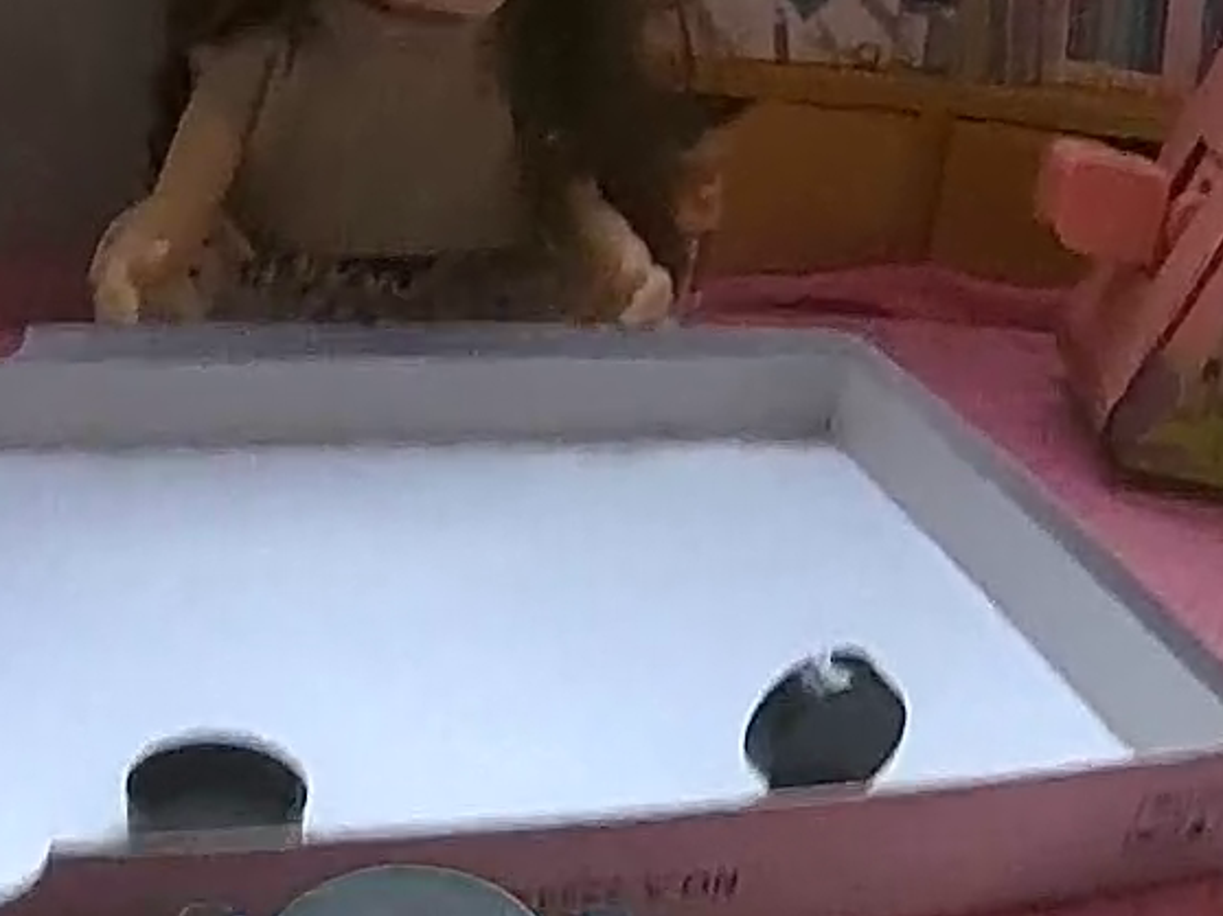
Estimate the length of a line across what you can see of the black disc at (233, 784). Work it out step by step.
Real span ~ 3.4 cm
Edges: (125, 788), (304, 783)
Span in pixels = sqrt((304 - 125)**2 + (788 - 783)**2) = 179 px
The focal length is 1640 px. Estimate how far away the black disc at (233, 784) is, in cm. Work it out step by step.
Depth = focal length * real span / span in pixels = 1640 * 3.4 / 179 = 31.2 cm
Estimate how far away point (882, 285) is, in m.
0.643
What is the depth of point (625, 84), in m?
0.525
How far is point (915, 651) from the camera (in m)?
0.399
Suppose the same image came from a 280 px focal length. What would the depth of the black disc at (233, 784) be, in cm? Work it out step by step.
Depth = focal length * real span / span in pixels = 280 * 3.4 / 179 = 5.3 cm
